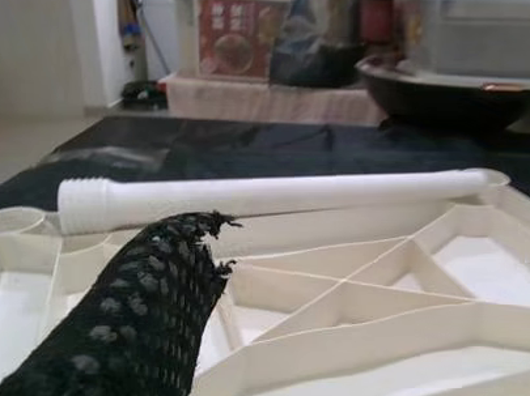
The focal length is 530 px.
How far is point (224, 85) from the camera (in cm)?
117.6
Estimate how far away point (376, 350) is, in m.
0.316
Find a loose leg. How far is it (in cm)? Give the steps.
Location: (272, 199)
Opposite edges: (57, 209), (506, 177)
Size in the image = √((506 − 57)² + (209 − 177)²) = 450 px
Actual size ≈ 42.1 cm
Depth = focal length × actual size / size in the image = 530 × 42.1 / 450 = 49.6 cm
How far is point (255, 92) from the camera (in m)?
1.172
